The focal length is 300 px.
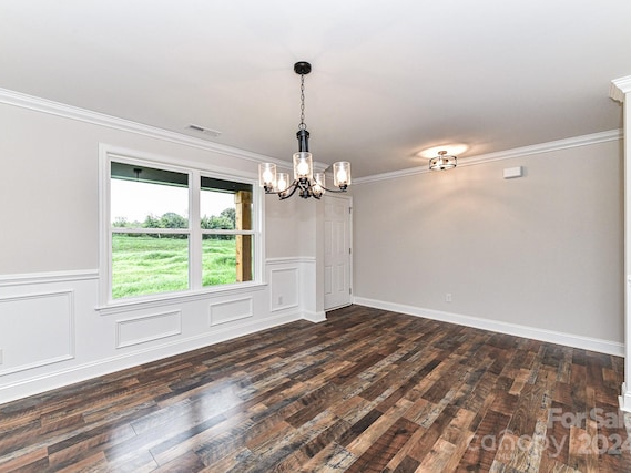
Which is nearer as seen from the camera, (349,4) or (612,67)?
(349,4)

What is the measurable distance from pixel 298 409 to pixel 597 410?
7.32 ft

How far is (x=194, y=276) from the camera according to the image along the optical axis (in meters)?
3.56

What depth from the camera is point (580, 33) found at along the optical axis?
179 centimetres

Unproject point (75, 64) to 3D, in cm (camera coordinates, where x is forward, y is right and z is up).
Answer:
(200, -163, 116)

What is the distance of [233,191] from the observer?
405cm

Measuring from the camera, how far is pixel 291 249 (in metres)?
4.69

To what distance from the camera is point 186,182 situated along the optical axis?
3524 mm

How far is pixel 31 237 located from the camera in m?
2.48

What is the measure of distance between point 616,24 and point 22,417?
459 cm

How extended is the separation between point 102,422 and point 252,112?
108 inches

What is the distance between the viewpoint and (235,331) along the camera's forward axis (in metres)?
3.89

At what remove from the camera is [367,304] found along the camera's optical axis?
5600mm

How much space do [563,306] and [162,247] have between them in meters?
4.79

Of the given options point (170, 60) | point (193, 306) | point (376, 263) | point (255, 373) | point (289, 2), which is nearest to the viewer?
point (289, 2)

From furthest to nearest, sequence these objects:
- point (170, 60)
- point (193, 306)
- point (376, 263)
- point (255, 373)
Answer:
point (376, 263) > point (193, 306) > point (255, 373) > point (170, 60)

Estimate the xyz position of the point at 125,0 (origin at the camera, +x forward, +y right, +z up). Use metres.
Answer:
(1.47, -0.94, 1.17)

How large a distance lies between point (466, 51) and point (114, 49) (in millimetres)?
2198

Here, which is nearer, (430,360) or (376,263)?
(430,360)

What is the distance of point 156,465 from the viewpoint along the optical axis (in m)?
1.70

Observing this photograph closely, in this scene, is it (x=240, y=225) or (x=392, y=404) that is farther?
(x=240, y=225)

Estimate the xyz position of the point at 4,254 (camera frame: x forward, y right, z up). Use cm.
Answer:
(236, -251, -14)

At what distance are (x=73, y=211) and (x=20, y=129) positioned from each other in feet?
2.46
